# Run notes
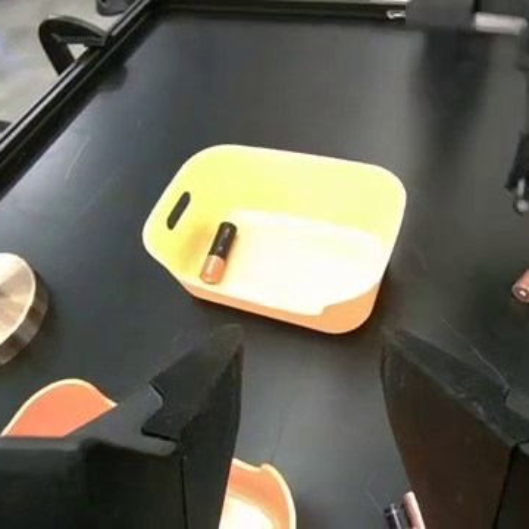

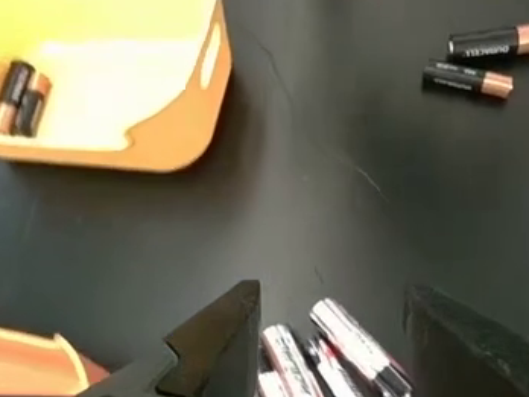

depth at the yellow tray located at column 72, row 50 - 311 mm.
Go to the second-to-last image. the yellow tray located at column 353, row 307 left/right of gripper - Right.
